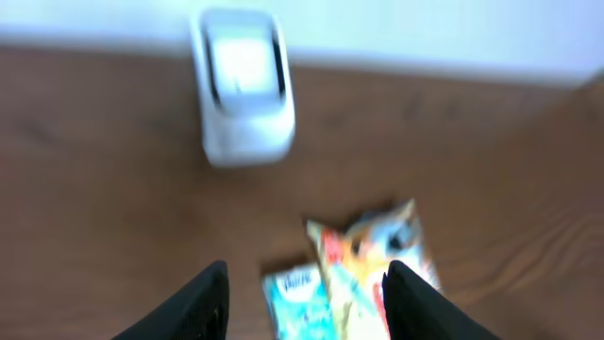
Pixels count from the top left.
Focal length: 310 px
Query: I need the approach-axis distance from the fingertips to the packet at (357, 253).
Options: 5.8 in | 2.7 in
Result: 5.8 in
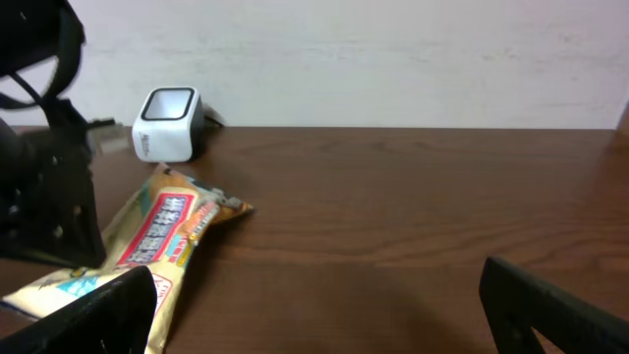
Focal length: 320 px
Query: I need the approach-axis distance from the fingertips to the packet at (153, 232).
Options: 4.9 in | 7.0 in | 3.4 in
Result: 7.0 in
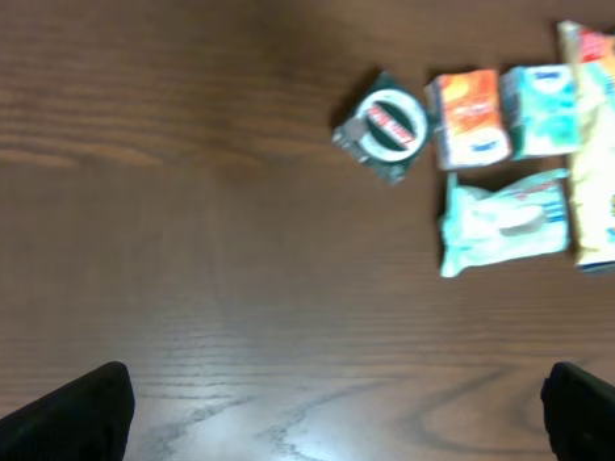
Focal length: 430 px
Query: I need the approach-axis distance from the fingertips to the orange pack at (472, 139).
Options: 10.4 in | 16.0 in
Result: 10.4 in
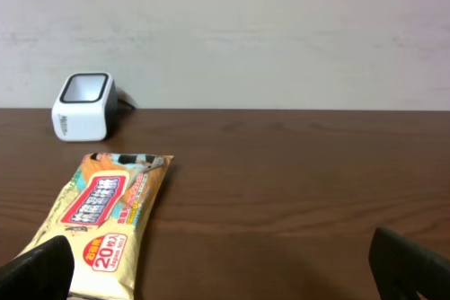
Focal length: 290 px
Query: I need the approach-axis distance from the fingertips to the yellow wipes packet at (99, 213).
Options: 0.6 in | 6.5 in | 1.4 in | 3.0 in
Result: 6.5 in
